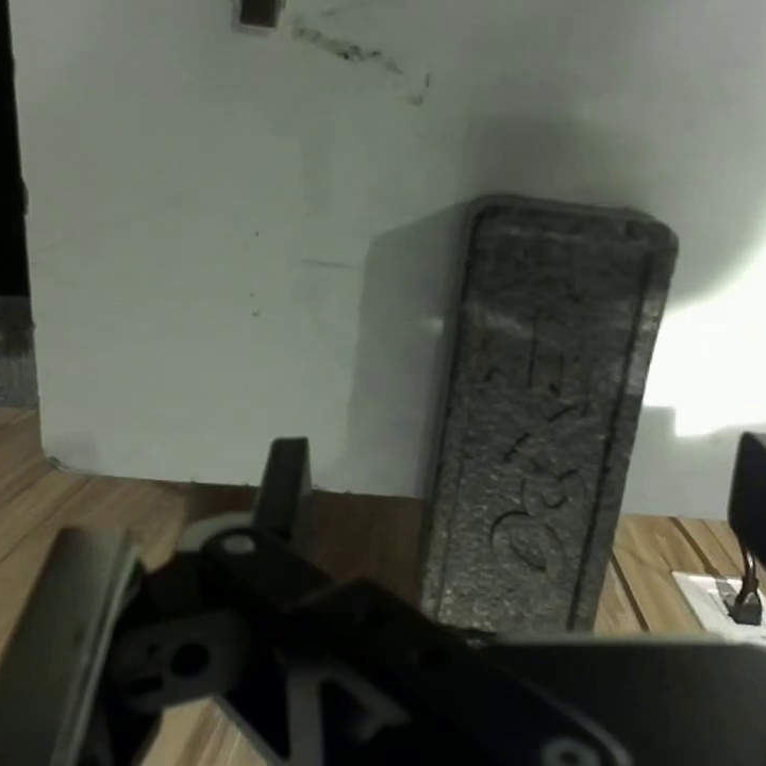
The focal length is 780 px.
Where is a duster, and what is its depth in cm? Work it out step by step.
Location: (551, 414)
Opposite edges: (441, 401), (634, 433)
Size in the image = √((634 - 441)² + (433 - 401)²) = 196 px
Physical size ≈ 5.3 cm
Depth = focal length · physical size / size in the image = 780 · 5.3 / 196 = 21.1 cm
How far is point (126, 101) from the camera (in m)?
0.23
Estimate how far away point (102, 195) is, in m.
0.23
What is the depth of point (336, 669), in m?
0.09
